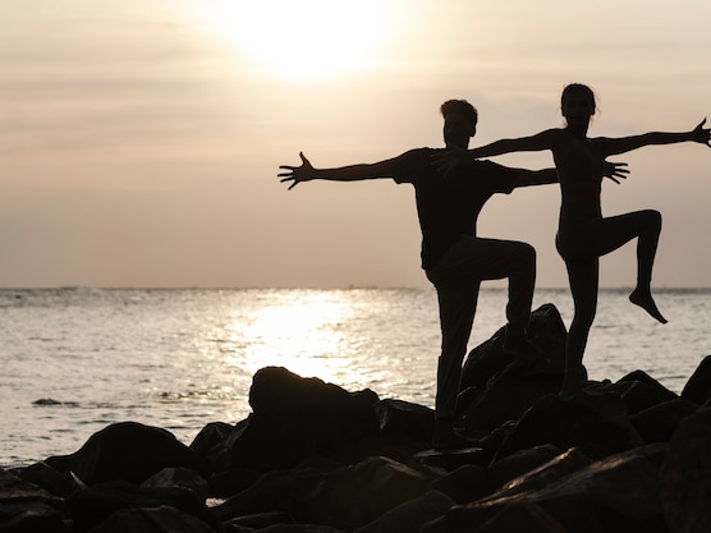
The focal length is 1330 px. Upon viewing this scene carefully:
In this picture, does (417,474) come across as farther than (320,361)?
No

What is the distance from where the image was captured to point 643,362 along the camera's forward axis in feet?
125

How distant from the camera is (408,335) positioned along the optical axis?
6122 centimetres

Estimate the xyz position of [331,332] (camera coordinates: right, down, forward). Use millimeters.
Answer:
(-1239, 3482, 69428)

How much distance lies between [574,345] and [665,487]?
3515 millimetres

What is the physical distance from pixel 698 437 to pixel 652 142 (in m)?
3.91

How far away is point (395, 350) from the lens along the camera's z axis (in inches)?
1861

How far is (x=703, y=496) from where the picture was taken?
20.8 ft

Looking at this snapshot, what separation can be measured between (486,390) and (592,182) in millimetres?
3722

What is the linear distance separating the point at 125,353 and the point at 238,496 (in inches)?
1502

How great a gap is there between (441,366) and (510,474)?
1.84 m

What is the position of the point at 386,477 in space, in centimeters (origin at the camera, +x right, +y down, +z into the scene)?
(21, 140, 878)

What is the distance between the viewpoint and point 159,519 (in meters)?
7.69

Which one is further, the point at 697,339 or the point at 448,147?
the point at 697,339

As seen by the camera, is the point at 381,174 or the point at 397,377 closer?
the point at 381,174

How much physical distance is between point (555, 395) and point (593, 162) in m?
1.75

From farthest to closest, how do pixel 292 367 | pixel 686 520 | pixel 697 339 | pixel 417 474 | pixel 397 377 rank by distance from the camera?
1. pixel 697 339
2. pixel 292 367
3. pixel 397 377
4. pixel 417 474
5. pixel 686 520

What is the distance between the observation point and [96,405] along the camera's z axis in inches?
1087

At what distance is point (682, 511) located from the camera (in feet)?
21.0

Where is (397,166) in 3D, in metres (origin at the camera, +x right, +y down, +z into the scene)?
(0.31, -0.75, 9.91)

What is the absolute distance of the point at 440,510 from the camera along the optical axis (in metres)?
7.85

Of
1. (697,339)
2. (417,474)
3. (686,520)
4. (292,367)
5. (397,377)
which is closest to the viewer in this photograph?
(686,520)

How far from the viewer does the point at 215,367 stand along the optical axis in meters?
39.5
